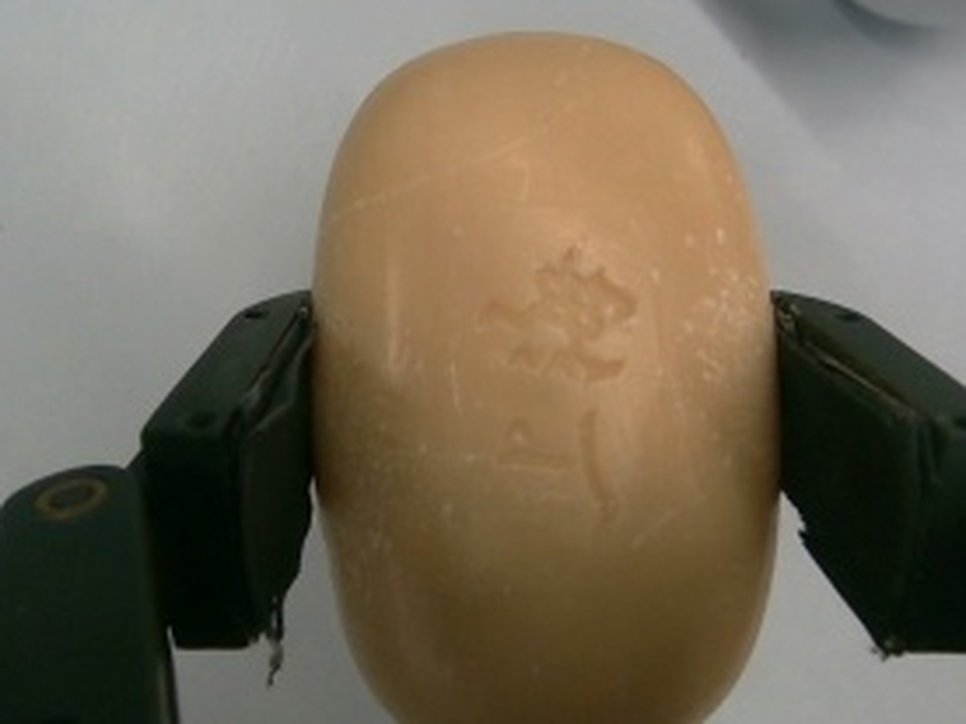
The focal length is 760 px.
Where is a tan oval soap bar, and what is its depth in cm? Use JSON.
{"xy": [547, 403], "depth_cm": 7.1}
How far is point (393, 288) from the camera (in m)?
0.07
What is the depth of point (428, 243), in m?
0.07
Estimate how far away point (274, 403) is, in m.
0.07
